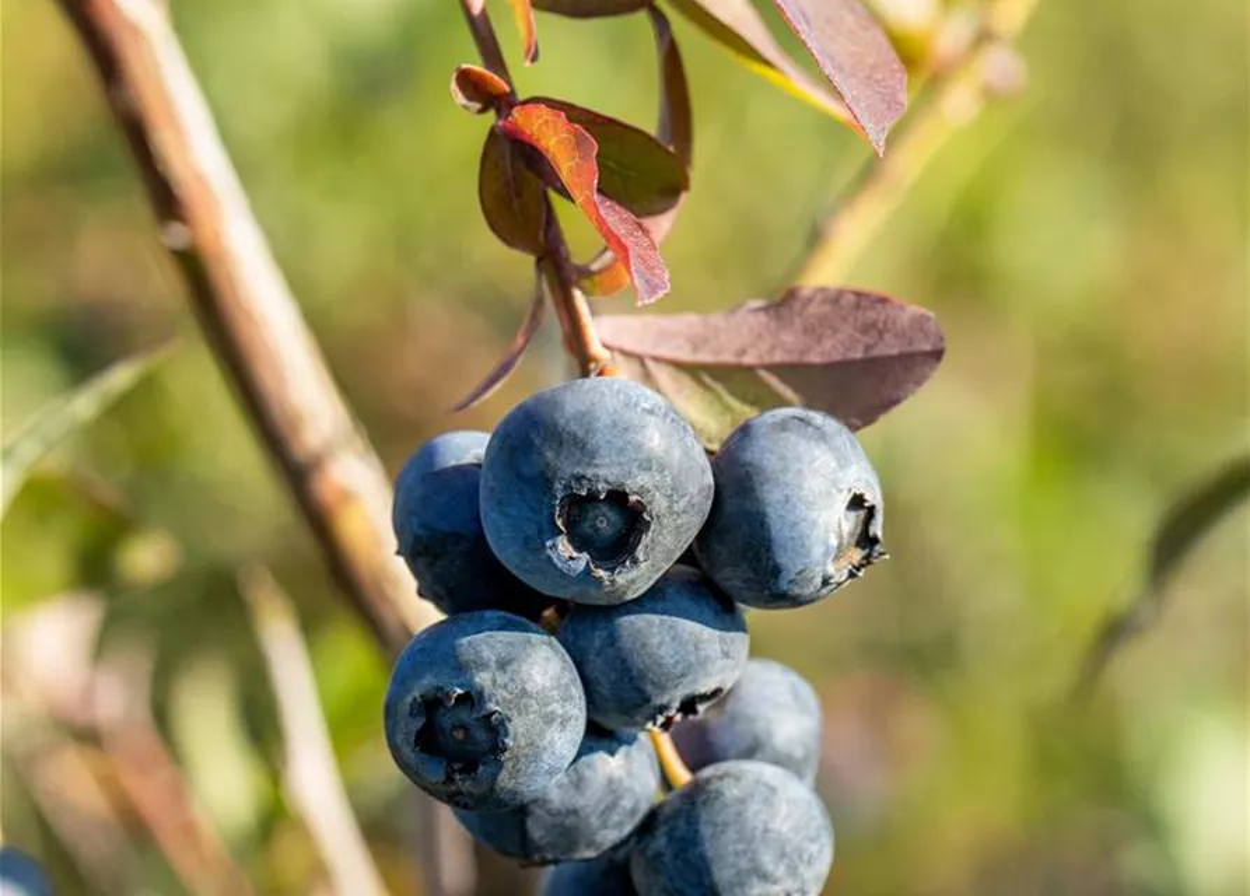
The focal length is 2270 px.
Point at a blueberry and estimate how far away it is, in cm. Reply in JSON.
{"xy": [594, 489], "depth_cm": 14.9}
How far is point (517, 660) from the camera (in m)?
0.151
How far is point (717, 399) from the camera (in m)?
0.166
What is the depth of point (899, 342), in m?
0.166
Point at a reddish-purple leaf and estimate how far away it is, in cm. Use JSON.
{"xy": [781, 357], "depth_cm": 16.7}
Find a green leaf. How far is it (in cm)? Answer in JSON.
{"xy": [629, 161], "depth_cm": 16.1}
